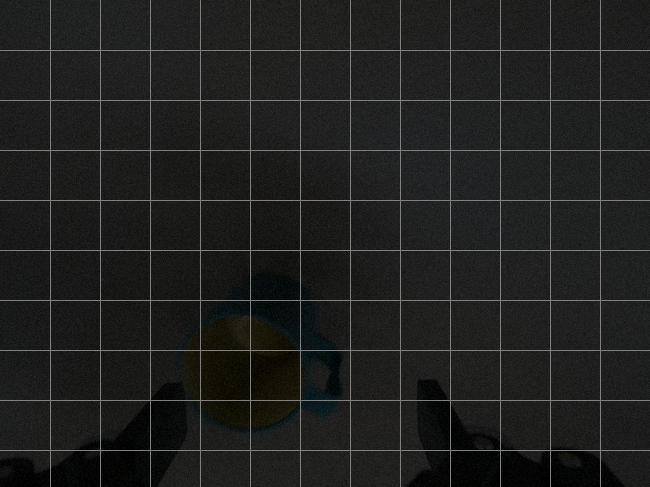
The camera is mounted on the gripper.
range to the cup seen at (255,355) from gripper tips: 17.1 cm
